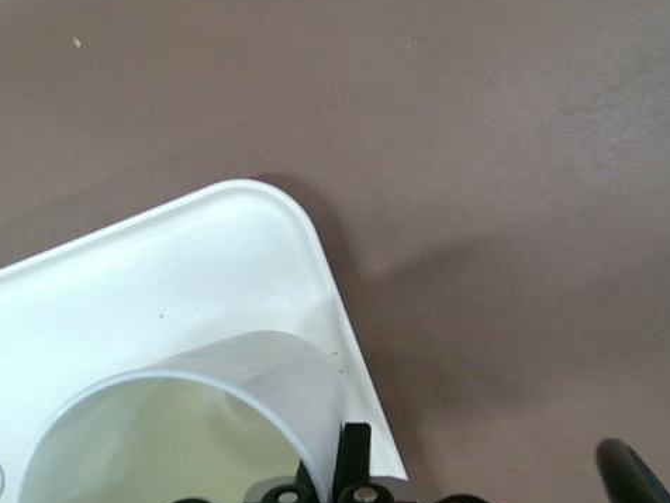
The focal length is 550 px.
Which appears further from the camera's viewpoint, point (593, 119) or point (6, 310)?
point (6, 310)

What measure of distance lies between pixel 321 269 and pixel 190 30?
11.8 cm

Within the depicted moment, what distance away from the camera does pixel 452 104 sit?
22.3 centimetres

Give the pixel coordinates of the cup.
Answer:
[201, 393]

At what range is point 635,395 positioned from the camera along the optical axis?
0.22 metres

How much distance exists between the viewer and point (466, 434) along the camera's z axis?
0.23 m

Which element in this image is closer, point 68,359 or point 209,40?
point 209,40

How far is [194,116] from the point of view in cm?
24.3

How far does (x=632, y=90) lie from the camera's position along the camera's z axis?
0.21 m

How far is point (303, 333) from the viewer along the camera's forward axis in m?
0.24

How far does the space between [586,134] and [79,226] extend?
226 mm

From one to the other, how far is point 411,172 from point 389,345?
0.248 ft

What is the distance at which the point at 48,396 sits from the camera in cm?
26.8

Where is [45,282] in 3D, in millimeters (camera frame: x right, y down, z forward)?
(-134, 14, 261)

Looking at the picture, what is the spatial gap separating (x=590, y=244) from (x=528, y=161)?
4.3 cm

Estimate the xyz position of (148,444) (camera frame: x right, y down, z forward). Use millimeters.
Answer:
(-57, 59, 169)

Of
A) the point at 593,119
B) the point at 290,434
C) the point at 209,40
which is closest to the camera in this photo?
the point at 290,434

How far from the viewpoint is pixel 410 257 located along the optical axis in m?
0.23
